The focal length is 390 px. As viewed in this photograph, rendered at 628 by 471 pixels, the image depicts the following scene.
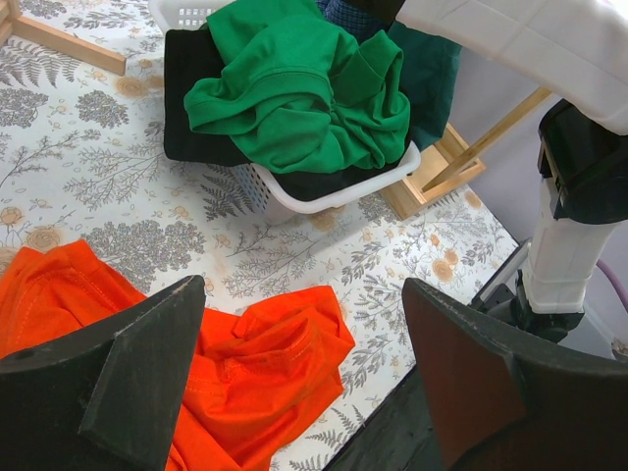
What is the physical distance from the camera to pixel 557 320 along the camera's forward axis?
18.65 inches

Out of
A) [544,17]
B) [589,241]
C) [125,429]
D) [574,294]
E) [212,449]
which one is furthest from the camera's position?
[574,294]

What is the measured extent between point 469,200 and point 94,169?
63.9 cm

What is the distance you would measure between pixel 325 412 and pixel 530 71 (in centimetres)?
36.6

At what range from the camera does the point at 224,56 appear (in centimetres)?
41.6

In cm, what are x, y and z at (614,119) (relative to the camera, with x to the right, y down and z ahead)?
(20.6, -8.0, 25.4)

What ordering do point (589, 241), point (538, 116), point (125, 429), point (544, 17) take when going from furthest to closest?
point (538, 116) > point (589, 241) > point (544, 17) > point (125, 429)

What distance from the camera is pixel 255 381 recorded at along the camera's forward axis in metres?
0.339

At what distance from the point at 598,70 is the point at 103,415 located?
30.1 centimetres

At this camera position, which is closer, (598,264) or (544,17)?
(544,17)

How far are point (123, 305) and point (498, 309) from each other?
1.623 ft

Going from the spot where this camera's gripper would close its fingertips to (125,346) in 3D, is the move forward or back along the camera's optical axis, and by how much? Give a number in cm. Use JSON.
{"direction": "back", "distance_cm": 6.3}

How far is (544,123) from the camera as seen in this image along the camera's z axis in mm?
330

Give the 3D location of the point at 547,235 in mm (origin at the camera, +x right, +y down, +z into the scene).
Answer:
(245, -4, 389)

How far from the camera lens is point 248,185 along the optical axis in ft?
1.581

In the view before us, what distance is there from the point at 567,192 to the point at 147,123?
0.476m

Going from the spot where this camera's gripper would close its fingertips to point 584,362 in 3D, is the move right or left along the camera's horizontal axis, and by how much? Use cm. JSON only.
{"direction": "right", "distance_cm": 5.1}

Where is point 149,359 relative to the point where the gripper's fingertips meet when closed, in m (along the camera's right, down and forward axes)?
(-0.040, 0.013, -0.050)

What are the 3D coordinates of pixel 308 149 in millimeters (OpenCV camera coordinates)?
(2, -91, 393)

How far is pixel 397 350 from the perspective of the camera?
50.0 centimetres

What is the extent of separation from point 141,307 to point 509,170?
0.800 meters

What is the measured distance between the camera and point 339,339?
16.09 inches

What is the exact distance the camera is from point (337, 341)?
0.403 metres

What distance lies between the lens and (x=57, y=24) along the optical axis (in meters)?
0.518

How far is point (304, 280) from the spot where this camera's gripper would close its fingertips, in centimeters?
34.3

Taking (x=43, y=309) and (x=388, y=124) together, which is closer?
(x=43, y=309)
